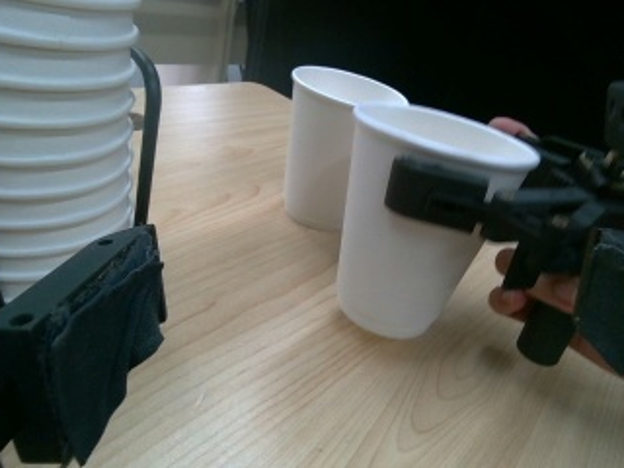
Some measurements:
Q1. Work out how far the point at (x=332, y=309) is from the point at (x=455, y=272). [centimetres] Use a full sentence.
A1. The distance from the point at (x=332, y=309) to the point at (x=455, y=272) is 8.7 cm.

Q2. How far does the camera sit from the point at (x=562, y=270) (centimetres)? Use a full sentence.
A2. Measured from the camera, the point at (x=562, y=270) is 16.1 cm away.

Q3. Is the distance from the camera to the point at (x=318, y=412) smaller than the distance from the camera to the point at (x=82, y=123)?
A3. no

